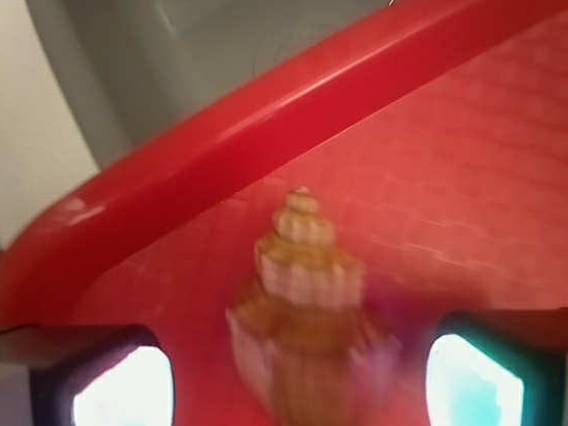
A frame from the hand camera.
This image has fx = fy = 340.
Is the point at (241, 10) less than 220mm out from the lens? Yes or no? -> Yes.
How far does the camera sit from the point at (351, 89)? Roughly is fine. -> Roughly 99mm.
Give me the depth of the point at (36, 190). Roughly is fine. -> Roughly 116mm.
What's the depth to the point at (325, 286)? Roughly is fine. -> Roughly 69mm.
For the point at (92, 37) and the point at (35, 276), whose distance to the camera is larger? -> The point at (92, 37).
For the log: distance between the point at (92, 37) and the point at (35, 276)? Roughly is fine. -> Roughly 96mm.
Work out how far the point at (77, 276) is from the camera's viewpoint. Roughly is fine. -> Roughly 100mm.
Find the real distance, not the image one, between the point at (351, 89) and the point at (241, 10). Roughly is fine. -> Roughly 66mm.
